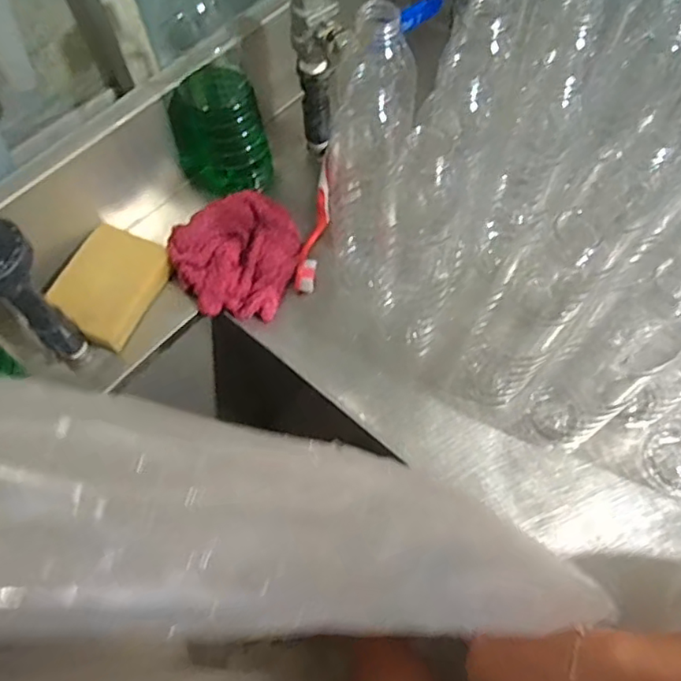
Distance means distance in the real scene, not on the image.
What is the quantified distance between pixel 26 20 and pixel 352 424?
45.0 cm

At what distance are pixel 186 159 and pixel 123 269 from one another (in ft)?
0.43

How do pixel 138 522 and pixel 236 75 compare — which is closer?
pixel 138 522

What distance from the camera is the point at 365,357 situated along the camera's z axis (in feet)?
1.69

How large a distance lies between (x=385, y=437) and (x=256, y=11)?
1.343ft

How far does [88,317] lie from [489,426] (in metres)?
0.35

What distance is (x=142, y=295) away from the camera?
53.5 cm

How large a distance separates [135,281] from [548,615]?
0.43 m

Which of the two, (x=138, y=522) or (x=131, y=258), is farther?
(x=131, y=258)

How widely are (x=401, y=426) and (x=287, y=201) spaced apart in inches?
10.35

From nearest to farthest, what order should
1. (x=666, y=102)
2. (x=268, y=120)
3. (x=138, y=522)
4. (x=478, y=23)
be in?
(x=138, y=522) → (x=478, y=23) → (x=666, y=102) → (x=268, y=120)

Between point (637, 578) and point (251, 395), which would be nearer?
point (637, 578)

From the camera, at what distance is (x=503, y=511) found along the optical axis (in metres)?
0.45

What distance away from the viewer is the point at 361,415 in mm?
477

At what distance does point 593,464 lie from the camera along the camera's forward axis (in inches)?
18.52

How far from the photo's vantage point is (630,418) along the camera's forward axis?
1.569 ft

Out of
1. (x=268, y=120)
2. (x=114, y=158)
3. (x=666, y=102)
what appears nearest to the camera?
(x=666, y=102)

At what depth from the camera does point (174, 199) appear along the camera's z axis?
2.032 feet

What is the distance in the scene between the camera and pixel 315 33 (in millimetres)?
488

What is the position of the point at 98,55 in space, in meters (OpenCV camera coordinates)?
(-0.237, -0.280, 0.605)

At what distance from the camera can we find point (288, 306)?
0.54m

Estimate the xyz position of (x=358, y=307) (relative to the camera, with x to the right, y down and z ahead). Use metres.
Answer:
(0.017, -0.030, 0.536)

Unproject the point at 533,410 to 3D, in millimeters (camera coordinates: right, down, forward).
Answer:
(165, 60, 489)
